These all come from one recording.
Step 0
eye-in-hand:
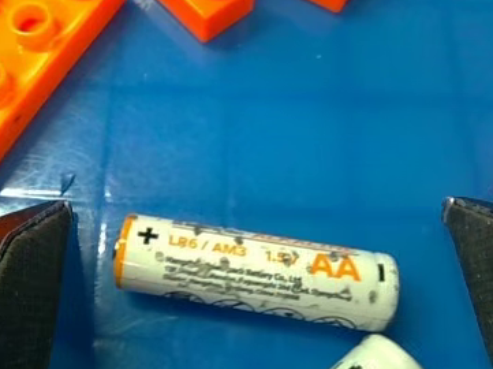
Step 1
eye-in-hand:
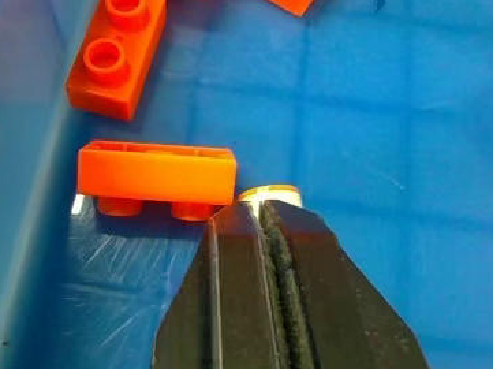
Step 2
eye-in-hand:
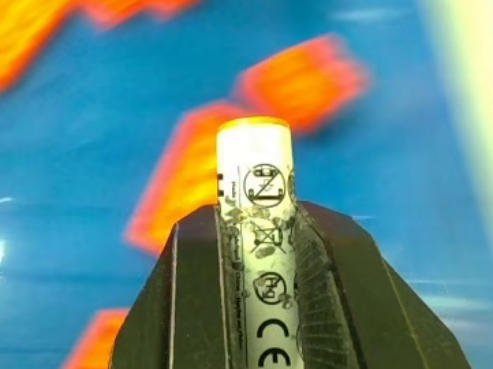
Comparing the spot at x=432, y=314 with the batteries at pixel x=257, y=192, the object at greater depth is the batteries at pixel x=257, y=192.
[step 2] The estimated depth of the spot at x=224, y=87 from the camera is two hundred thirty-two millimetres.
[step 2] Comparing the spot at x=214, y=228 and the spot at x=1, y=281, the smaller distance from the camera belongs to the spot at x=214, y=228.
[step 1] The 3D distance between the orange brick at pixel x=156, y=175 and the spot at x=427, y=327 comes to sixty-nine millimetres.
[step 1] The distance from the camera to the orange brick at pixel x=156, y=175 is one hundred eighteen millimetres.
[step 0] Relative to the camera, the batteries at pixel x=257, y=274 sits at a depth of ninety-five millimetres.
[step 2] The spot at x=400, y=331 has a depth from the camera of sixty-six millimetres.
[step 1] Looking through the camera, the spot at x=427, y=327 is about one hundred twenty-five millimetres away.
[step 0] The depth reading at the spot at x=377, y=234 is one hundred twelve millimetres.
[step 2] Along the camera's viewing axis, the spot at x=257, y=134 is ninety-six millimetres out.
